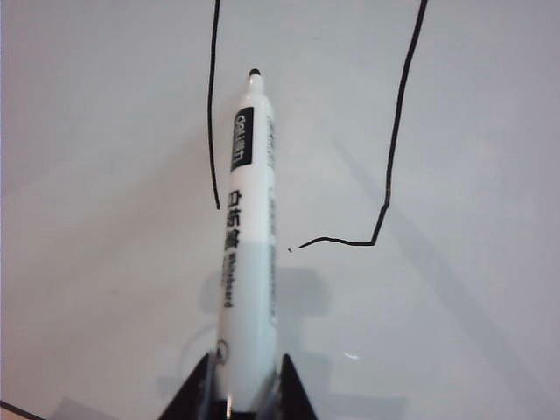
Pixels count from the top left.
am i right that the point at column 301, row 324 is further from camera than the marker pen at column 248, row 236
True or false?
true
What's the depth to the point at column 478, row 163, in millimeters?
Measured from the camera, the point at column 478, row 163 is 312 mm away.
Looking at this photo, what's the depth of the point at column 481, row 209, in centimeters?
Relative to the camera, the point at column 481, row 209 sits at a depth of 30.8 cm.
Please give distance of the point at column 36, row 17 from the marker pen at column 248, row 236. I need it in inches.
The actual distance between the point at column 36, row 17 and the marker pen at column 248, row 236 is close to 15.7 in.
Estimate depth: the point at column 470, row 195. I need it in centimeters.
The point at column 470, row 195 has a depth from the camera of 31.0 cm.
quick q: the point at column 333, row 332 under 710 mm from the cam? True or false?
true
